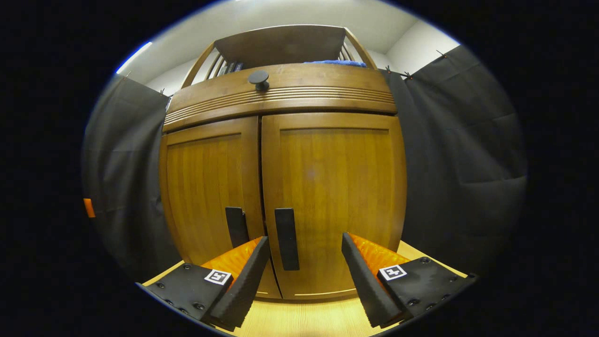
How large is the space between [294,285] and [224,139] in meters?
0.40

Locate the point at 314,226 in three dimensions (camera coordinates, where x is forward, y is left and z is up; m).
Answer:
(0.255, -0.027, -0.121)

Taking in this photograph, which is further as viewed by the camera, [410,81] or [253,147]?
[410,81]

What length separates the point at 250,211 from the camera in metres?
0.26

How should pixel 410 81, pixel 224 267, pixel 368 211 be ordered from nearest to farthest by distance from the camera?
pixel 224 267
pixel 368 211
pixel 410 81

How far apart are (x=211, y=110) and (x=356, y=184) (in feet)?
1.14

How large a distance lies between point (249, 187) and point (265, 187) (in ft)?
0.10

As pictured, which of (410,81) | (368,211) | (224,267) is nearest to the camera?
(224,267)

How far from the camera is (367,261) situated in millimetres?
85

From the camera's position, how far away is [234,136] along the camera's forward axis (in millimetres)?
262

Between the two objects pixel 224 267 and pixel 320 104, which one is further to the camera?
pixel 320 104

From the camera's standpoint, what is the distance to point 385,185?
0.25 m

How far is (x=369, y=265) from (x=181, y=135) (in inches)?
16.06

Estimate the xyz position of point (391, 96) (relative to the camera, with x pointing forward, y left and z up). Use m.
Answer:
(0.273, -0.219, 0.199)

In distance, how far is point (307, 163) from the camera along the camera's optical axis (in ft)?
0.85

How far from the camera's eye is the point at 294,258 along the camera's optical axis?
8.73 inches

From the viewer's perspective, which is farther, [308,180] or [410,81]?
[410,81]

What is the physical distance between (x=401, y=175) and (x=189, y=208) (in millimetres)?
454

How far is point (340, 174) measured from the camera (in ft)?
0.84

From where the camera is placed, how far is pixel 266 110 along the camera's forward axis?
0.882 ft

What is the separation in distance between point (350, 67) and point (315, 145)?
266 mm

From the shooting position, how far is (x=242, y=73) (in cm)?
27.9

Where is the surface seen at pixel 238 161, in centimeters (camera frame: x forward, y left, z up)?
(26.0, 11.2, 1.5)
